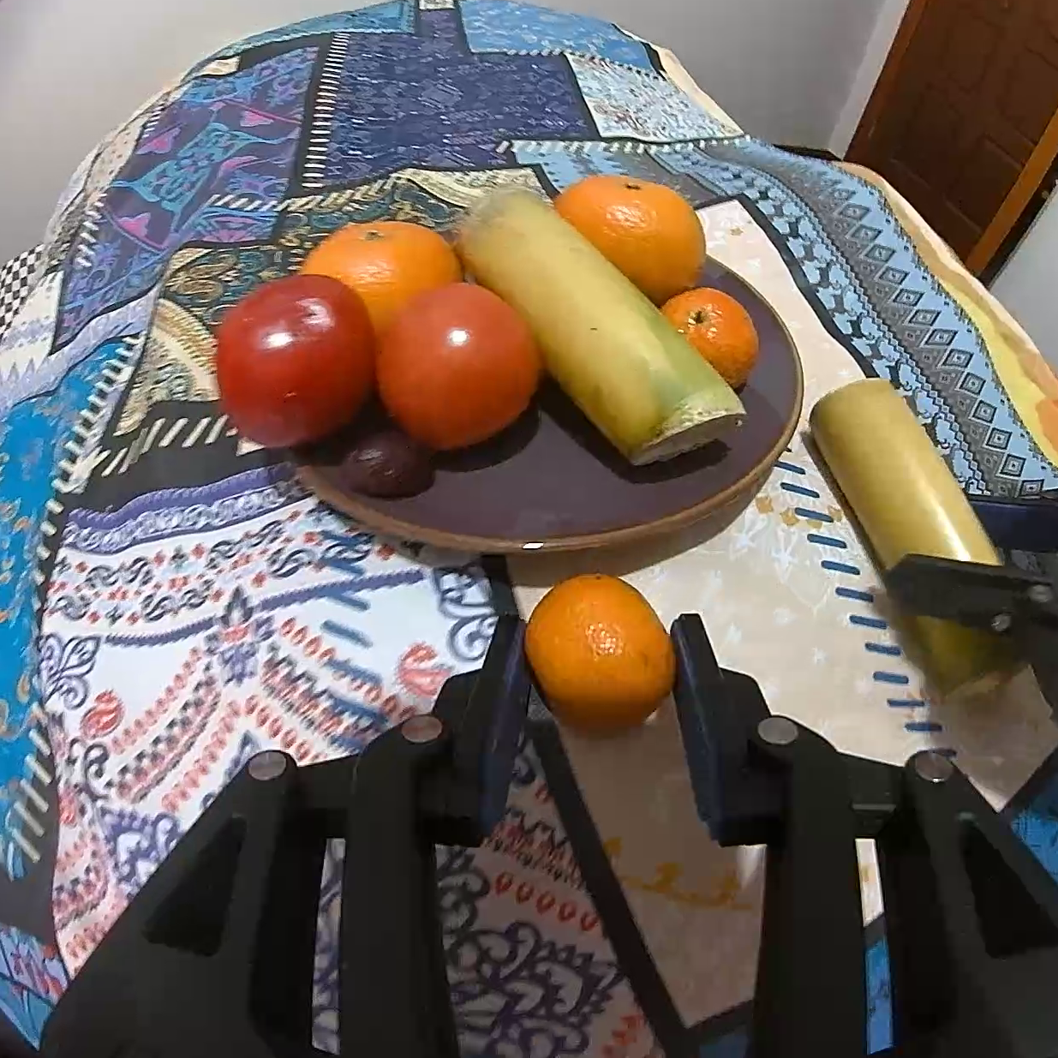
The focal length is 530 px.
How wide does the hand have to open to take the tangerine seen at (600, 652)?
0.029 m
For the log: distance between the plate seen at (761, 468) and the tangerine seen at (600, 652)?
0.075 m
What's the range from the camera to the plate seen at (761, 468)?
0.145 m
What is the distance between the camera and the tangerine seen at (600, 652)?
0.098 m
